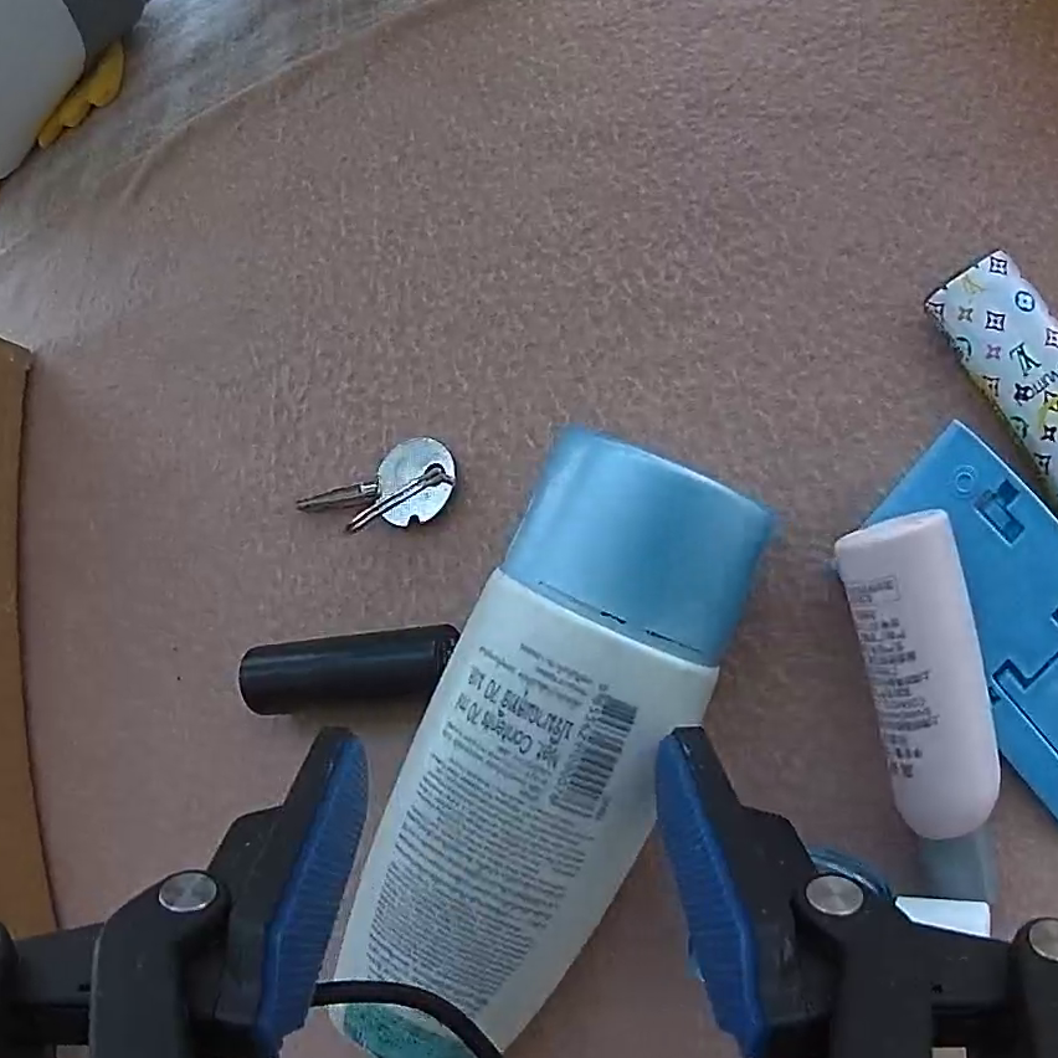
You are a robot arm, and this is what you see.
**Switching this landscape shot to portrait by rotating it 90 degrees to the right, is the blue cap @ column 626, row 535 below or above the black cylinder @ column 384, row 664?**
below

**Which way should a wrist camera swing, right or left, to re-center its view from the blue cap @ column 626, row 535 to the black cylinder @ column 384, row 664?**
left

